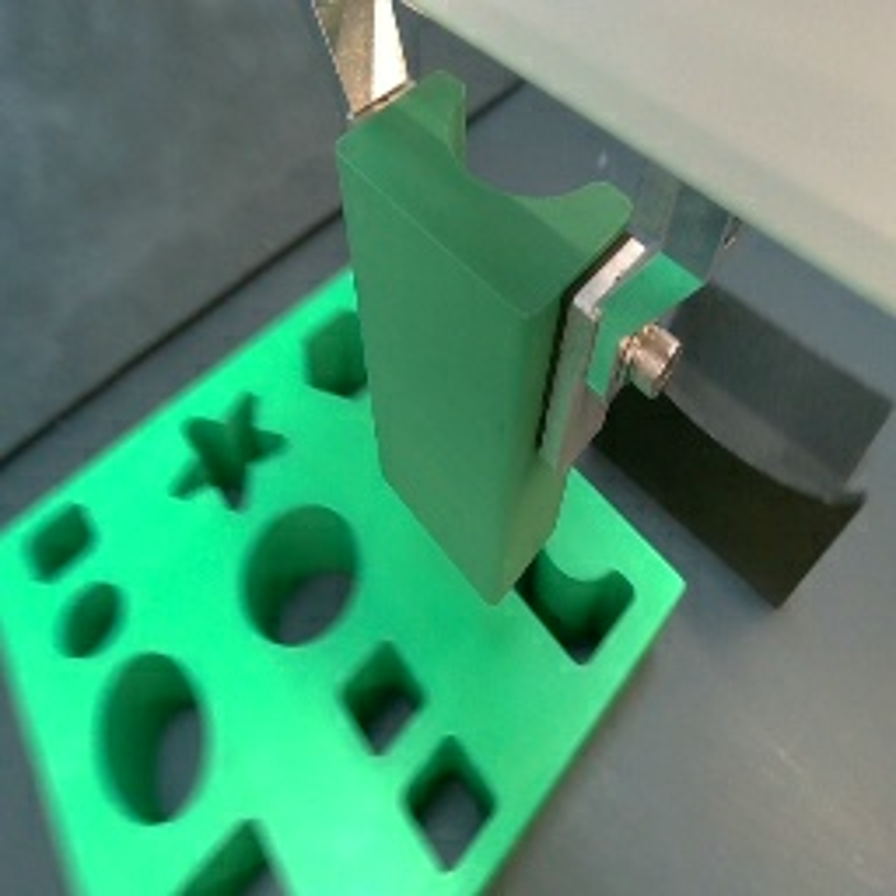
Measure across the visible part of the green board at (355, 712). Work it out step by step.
Actual size ≈ 23.4 cm
Edges: (103, 460), (501, 858)
Size in pixels = √((501 − 103)² + (858 − 460)²) = 563 px
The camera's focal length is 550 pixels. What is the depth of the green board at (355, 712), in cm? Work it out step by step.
Distance = focal length × actual size / size in pixels = 550 × 23.4 / 563 = 22.9 cm
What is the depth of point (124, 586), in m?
0.244
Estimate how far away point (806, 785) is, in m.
0.243
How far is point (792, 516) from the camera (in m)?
0.250
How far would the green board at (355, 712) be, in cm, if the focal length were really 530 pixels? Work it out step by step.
Distance = focal length × actual size / size in pixels = 530 × 23.4 / 563 = 22.0 cm
